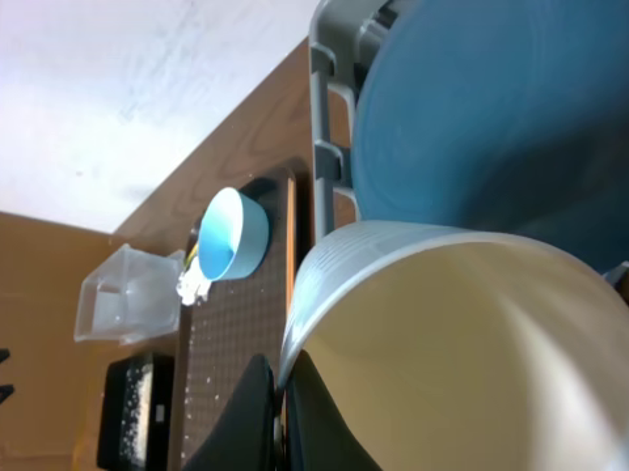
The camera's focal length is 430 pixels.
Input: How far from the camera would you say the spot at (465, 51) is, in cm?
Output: 20.9 centimetres.
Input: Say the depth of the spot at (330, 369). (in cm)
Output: 14.7 centimetres.
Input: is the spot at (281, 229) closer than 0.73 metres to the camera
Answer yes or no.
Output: Yes.
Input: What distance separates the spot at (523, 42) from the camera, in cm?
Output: 18.2 centimetres.
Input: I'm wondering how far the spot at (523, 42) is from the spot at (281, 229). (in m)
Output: 0.350 metres.
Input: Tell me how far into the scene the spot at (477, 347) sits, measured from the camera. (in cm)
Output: 14.7 centimetres.
